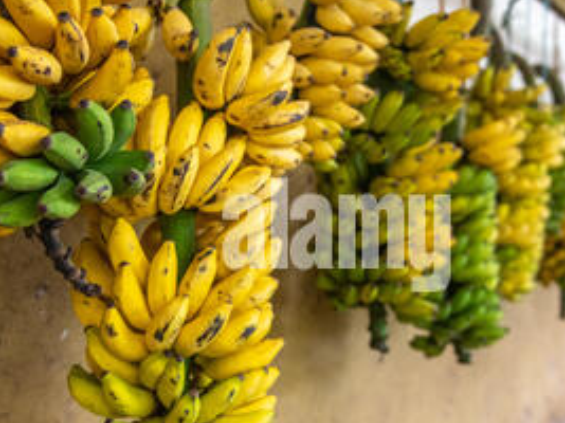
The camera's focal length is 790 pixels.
which is nearer, the hanging banana bunch at (329, 47) or the yellow banana at (244, 360)
Answer in a sentence. -> The yellow banana is closer.
0.2 ft of clearance, enough for the yellow banana at (244, 360)? Reply YES or NO. -> YES
Can you estimate how far the yellow banana at (244, 360) is from the hanging banana bunch at (329, 47)? Answer in feet. Tell me briefly. -> Straight line: 2.2 ft.
